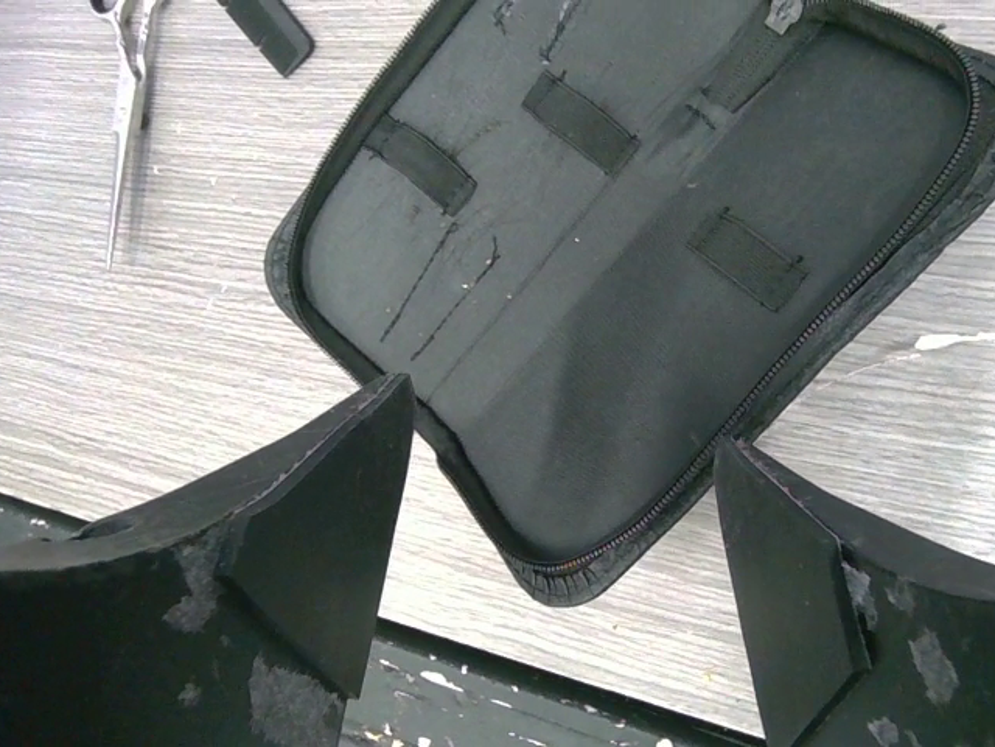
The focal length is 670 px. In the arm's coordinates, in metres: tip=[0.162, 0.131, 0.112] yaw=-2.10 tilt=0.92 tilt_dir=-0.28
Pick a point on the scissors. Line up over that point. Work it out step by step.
Scissors: pixel (136, 58)
Where the gripper would land: (630, 426)
Error right in the picture ≈ -0.240 m
Error up in the picture ≈ 0.164 m
Picture right, in the arm's axes = (cos(yaw), sin(yaw)) = (cos(-2.10), sin(-2.10)) = (-0.505, -0.863)
Picture up, in the arm's axes = (-sin(yaw), cos(yaw)) = (0.863, -0.505)
Move = error right × picture right + error up × picture up = -0.240 × (-0.505, -0.863) + 0.164 × (0.863, -0.505) = (0.263, 0.124) m
Goal = tip + move = (0.162, 0.131) + (0.263, 0.124) = (0.425, 0.255) m
Distance to move = √(0.263² + 0.124²) = 0.291 m
Lined up before the move (within 0.02 m)? 0.291 ≥ 0.02, so no
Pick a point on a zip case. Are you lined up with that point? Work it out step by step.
Zip case: pixel (639, 187)
Where the gripper would land: (630, 426)
Error right in the picture ≈ -0.002 m
Error up in the picture ≈ 0.086 m
Picture right, in the arm's axes = (cos(yaw), sin(yaw)) = (cos(-2.10), sin(-2.10)) = (-0.505, -0.863)
Picture up, in the arm's axes = (-sin(yaw), cos(yaw)) = (0.863, -0.505)
Move = error right × picture right + error up × picture up = -0.002 × (-0.505, -0.863) + 0.086 × (0.863, -0.505) = (0.075, -0.042) m
Goal = tip + move = (0.162, 0.131) + (0.075, -0.042) = (0.237, 0.089) m
Distance to move = √(0.075² + (-0.042)²) = 0.086 m
Lined up (within 0.02 m)? 0.086 ≥ 0.02, so no
